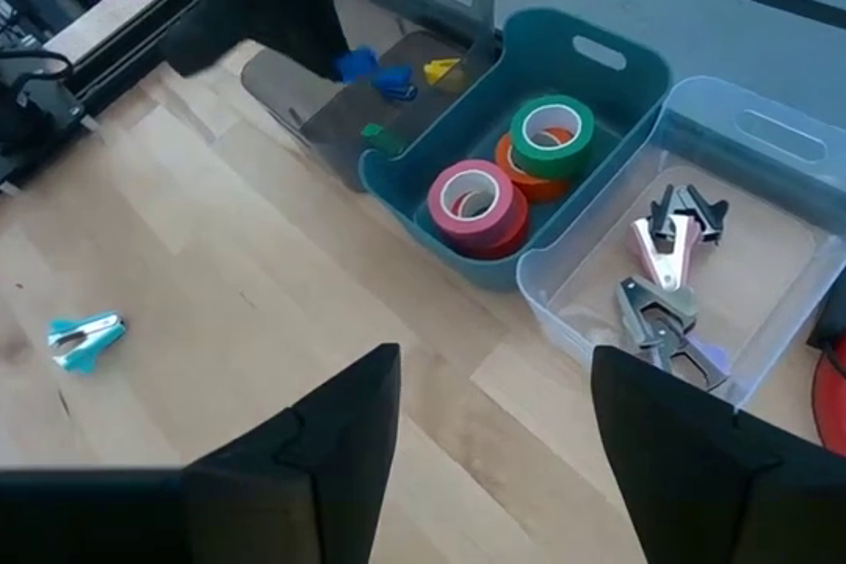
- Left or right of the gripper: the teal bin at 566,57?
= right
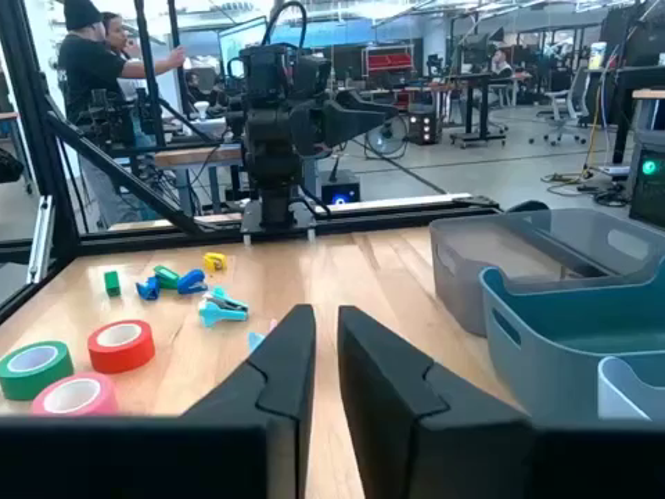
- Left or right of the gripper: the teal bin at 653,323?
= right
